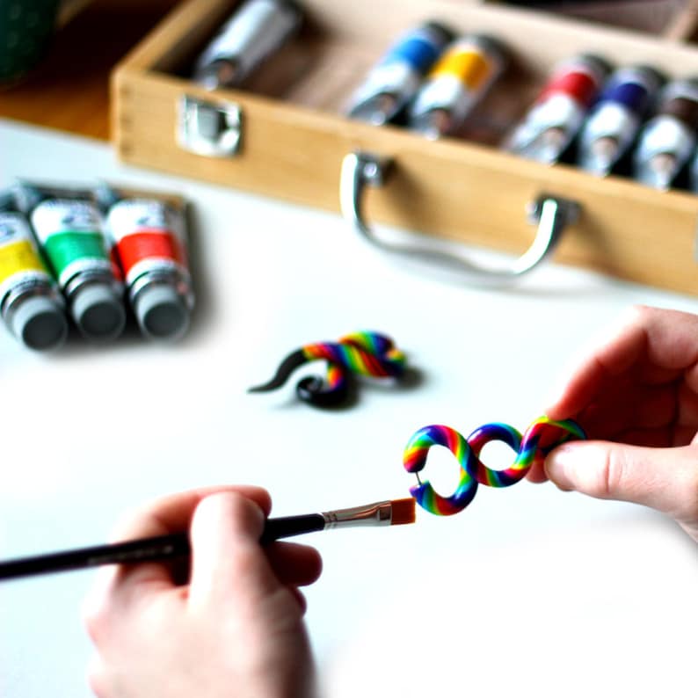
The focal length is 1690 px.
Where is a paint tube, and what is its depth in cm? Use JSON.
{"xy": [76, 256], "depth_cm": 73.9}
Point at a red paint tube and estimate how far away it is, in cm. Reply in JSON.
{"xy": [152, 258], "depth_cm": 74.7}
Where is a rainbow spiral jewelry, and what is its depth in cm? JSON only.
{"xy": [471, 457], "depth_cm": 63.8}
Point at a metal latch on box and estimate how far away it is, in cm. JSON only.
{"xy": [209, 127], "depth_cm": 81.7}
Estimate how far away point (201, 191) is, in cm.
83.9
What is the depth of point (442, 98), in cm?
84.0
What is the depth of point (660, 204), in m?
0.763
